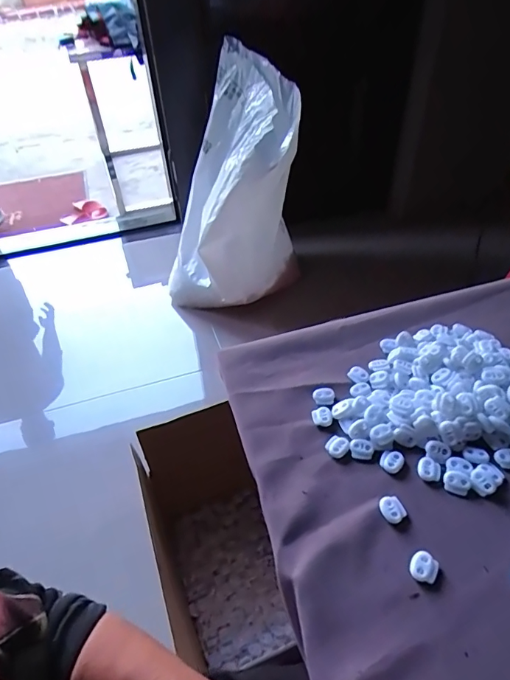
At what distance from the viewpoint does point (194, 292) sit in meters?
1.384

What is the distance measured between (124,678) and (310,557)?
15.8cm

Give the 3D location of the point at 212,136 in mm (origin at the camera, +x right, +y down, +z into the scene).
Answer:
(-109, -524, 1154)

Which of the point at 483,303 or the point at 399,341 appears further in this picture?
the point at 483,303

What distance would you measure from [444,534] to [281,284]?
3.727 ft

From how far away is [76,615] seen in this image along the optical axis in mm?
293

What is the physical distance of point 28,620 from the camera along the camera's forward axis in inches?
10.59

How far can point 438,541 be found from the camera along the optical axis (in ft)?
1.183

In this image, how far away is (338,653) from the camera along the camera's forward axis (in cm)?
31.3

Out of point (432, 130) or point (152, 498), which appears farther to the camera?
point (432, 130)

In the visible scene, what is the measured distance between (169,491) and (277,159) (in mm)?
683

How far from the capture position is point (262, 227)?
116.2 cm

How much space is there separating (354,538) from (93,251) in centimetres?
251.7

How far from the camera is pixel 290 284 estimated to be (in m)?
1.443

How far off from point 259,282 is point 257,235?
7.12 inches

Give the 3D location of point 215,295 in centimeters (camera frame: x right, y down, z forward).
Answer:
(-11.9, -13.5, 135.7)

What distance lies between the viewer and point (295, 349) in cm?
52.1

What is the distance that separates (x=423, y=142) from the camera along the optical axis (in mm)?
1458

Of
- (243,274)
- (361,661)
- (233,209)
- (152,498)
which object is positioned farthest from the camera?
(243,274)

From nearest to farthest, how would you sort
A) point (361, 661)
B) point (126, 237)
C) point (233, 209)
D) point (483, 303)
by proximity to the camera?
point (361, 661), point (483, 303), point (233, 209), point (126, 237)

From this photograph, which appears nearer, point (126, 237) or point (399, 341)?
point (399, 341)

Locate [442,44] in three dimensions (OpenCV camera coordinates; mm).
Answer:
(524, -825, 1255)

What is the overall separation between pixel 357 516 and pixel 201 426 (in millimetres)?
423
